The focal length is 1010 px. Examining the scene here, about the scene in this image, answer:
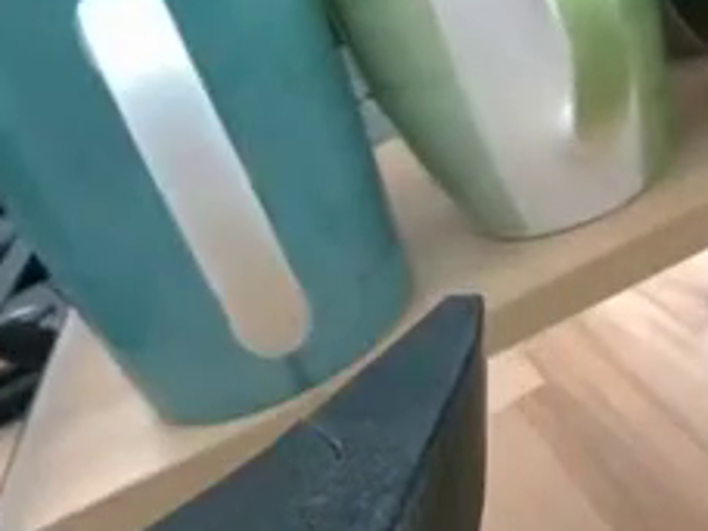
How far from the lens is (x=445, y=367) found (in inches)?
3.39

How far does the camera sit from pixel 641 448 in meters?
0.423

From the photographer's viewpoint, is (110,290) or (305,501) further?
(110,290)

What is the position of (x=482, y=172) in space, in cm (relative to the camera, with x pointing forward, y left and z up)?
(26.5, -3.5, 2.5)

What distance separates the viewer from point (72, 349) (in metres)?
0.368

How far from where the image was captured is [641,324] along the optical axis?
1.690 feet

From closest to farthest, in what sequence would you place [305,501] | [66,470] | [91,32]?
[305,501] < [91,32] < [66,470]

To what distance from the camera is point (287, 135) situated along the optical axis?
0.792ft

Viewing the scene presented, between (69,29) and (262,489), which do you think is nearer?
(262,489)

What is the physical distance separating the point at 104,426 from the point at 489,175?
0.413 ft

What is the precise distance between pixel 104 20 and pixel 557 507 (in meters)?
0.292

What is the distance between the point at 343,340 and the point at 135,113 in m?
0.090

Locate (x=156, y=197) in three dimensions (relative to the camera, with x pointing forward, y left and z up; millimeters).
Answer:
(238, 43, 16)

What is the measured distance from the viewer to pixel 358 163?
261mm

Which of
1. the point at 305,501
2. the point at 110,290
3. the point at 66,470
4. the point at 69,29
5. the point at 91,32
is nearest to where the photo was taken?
the point at 305,501

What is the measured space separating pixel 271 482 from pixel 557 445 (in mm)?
403

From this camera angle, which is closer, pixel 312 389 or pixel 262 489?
pixel 262 489

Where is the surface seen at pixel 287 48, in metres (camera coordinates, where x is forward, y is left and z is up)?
(0.239, 0.015, 0.052)

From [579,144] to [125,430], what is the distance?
0.142 meters

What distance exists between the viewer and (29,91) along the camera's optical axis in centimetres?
22.8

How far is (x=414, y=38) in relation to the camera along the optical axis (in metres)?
0.244

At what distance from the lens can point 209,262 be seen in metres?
0.215

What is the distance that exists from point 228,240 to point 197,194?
0.013 metres
